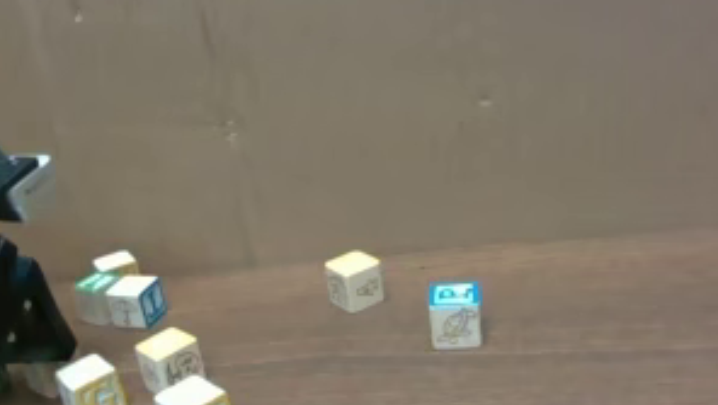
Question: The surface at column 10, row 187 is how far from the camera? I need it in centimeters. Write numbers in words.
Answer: forty-five centimetres

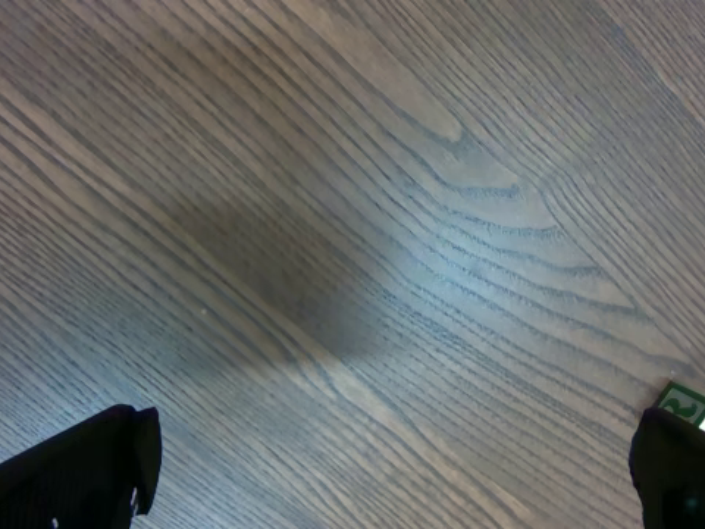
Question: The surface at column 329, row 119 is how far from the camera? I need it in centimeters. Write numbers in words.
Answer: twenty-two centimetres

